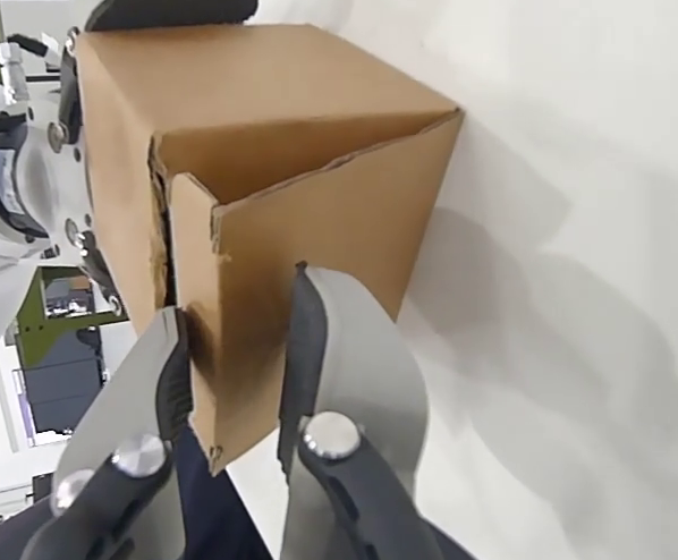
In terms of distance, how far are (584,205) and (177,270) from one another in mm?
85

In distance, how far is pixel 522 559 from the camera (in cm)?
14.9

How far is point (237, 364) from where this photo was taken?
121 mm

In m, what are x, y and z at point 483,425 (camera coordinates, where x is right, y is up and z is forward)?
(0.039, -0.040, 0.154)

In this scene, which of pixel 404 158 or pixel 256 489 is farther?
pixel 256 489

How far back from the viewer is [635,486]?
0.377 ft

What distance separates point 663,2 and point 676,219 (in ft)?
0.12

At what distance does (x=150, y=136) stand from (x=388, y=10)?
0.09m

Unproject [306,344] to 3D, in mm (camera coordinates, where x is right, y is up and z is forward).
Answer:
(-7, -12, 104)

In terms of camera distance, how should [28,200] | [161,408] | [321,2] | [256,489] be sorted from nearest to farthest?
1. [161,408]
2. [321,2]
3. [28,200]
4. [256,489]

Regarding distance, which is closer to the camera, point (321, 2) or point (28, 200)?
point (321, 2)

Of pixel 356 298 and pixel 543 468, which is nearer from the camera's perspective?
pixel 356 298

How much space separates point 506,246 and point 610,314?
0.098 feet

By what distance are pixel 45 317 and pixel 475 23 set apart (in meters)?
0.97

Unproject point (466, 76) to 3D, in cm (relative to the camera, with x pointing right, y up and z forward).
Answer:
(3.0, 4.9, 13.8)

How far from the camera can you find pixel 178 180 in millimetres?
106

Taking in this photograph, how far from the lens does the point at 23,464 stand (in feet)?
15.71

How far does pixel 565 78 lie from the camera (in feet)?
0.38

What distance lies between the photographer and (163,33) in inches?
6.18

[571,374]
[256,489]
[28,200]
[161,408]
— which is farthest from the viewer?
[256,489]

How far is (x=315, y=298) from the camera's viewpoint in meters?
0.10

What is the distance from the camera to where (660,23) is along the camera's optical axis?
0.10m

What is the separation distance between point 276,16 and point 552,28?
13.8cm
